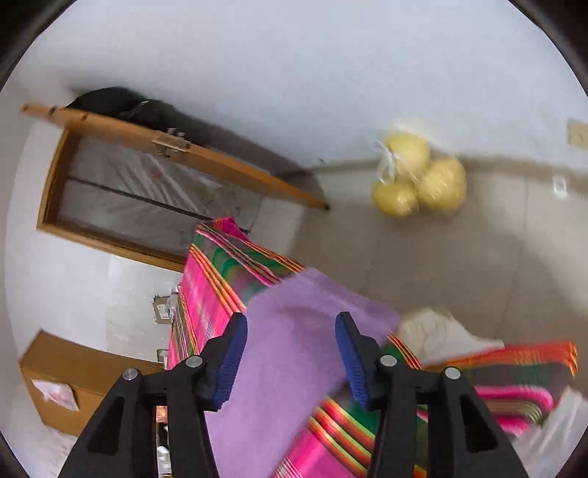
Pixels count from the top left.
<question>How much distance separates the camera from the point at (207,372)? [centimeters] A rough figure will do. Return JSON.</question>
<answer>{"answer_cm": 7}</answer>
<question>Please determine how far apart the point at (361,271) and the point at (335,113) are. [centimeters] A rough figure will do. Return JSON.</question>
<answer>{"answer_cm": 68}</answer>
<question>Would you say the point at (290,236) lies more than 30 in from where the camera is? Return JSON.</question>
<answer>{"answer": true}</answer>
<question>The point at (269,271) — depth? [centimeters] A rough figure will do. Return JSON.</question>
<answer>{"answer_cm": 28}</answer>
